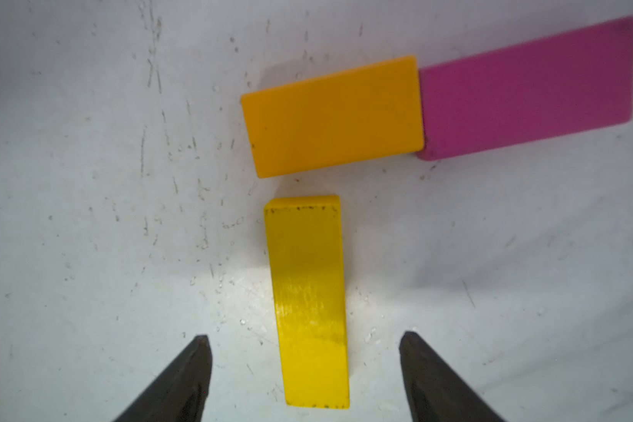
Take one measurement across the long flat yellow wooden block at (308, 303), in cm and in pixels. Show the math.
Physical span ≈ 3.0 cm
Edges: (274, 305), (345, 301)
Apparent span = √((345 - 274)² + (305 - 301)²) = 71 px
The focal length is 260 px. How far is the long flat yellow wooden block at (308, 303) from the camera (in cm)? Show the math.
Depth = focal length × physical span / apparent span = 260 × 3.0 / 71 = 11.0 cm
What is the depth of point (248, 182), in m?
0.115
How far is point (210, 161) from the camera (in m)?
0.115
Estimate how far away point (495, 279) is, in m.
0.110
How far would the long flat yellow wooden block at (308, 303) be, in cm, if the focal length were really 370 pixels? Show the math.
Depth = focal length × physical span / apparent span = 370 × 3.0 / 71 = 15.6 cm
